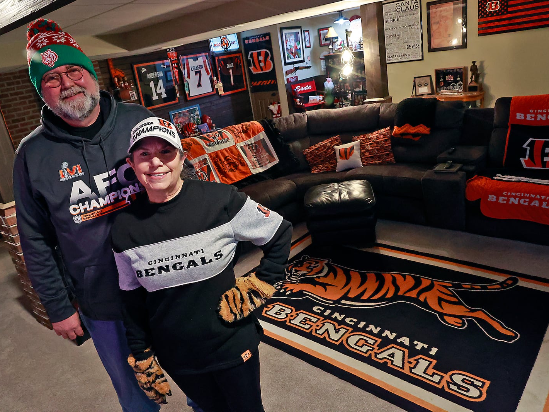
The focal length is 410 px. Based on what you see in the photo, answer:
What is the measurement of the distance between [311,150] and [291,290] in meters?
1.87

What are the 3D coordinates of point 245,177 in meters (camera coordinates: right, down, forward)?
(-0.30, -0.30, 4.23)

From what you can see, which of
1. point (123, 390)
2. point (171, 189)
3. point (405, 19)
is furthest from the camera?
point (405, 19)

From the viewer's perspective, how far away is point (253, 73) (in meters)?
8.27

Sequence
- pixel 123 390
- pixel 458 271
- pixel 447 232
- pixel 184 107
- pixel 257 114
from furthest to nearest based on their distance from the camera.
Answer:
pixel 257 114 > pixel 184 107 > pixel 447 232 > pixel 458 271 > pixel 123 390

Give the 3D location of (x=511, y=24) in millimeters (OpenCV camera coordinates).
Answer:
(2867, -2199, 5017)

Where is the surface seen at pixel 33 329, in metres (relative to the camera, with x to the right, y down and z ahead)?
(-1.94, 0.99, 3.19)

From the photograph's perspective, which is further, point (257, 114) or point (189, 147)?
point (257, 114)

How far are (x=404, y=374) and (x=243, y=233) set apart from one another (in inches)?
55.2

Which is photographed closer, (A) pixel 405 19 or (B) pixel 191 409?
(B) pixel 191 409

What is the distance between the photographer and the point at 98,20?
311cm

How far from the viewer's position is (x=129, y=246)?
49.1 inches

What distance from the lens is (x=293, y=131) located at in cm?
461

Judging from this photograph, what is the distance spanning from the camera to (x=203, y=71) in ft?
24.2

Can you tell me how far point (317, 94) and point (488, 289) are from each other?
20.9 feet

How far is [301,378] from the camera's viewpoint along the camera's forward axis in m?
2.24

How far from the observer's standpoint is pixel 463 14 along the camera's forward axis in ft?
17.6

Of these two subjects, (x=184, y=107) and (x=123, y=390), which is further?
(x=184, y=107)

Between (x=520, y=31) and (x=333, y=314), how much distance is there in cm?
445

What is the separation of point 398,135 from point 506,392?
261 centimetres

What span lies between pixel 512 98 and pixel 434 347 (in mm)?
2411

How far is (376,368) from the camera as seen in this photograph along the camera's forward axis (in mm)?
2218

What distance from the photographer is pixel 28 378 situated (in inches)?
103
